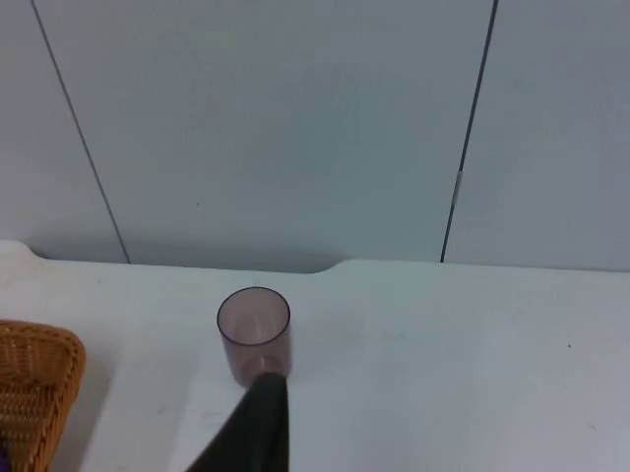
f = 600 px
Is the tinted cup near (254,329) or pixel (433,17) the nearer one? Pixel (433,17) is closer.
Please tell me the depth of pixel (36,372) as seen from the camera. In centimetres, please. Looks like 60.0 centimetres.
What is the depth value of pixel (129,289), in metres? 0.732 metres from the camera.
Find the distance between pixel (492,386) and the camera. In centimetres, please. It's about 62.4 centimetres away.
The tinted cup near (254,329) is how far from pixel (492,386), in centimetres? Looks like 25.3 centimetres.
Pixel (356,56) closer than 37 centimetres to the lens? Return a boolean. False
